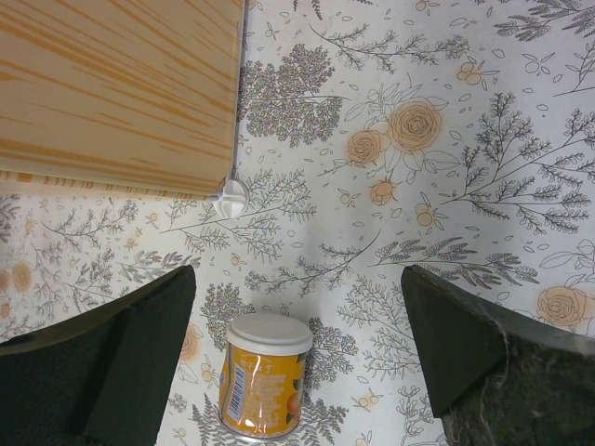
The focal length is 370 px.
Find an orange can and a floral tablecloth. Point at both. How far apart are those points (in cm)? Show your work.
Orange can: pixel (265, 376), depth: about 25.1 cm
Floral tablecloth: pixel (418, 139), depth: about 27.6 cm
Gap in the image plane: about 20.5 cm
Depth gap = 27.6 - 25.1 = 2.5 cm
Distance = sqrt(gap in the image plane^2 + depth gap^2) = sqrt(20.5^2 + 2.5^2) = 20.7 cm
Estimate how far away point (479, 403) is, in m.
0.085
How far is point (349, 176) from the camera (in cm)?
29.6
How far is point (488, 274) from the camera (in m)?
0.255
